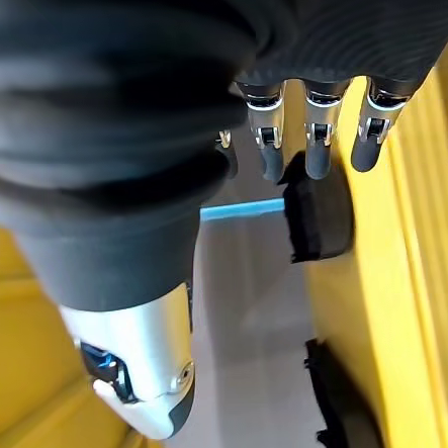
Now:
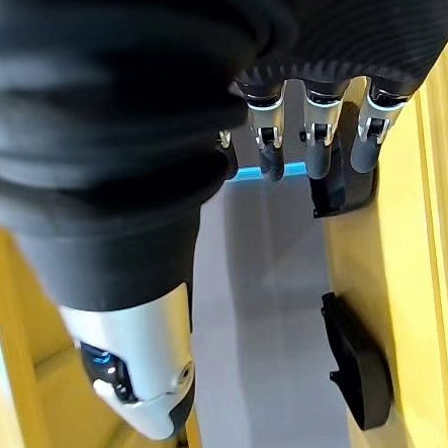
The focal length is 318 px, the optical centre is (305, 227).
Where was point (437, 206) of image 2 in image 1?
[416, 257]
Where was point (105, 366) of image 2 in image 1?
on the gripper
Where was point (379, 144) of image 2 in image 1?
on the gripper
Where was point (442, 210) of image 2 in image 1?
[421, 261]
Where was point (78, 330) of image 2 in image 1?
on the gripper
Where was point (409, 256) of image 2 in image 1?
[390, 307]
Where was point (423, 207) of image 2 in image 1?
[401, 258]
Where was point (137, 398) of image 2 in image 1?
on the gripper
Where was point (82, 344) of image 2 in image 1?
on the gripper
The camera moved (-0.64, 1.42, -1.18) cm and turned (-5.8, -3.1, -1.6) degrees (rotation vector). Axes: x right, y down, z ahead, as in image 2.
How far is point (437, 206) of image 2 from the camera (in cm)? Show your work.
In image 1: (416, 257)
Lens distortion: small
With the camera's turn undone = (416, 257) rotated by (5.8, 3.1, 1.6) degrees = (435, 228)
Parallax in y = 228 − 206 = 22 px
Pixels from centre = 228 − 227 = 1 px
Depth = (focal length × move down − pixels from centre × move ahead) ÷ parallax = (318 × 1.42 − 1 × (-1.18)) ÷ 22 = (451.56 − (-1.18)) ÷ 22 = 452.74 ÷ 22 = 20.6 cm
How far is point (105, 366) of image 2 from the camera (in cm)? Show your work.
In image 1: it moves with the camera, so can't triangulate
Depth ≈ 6.8 cm
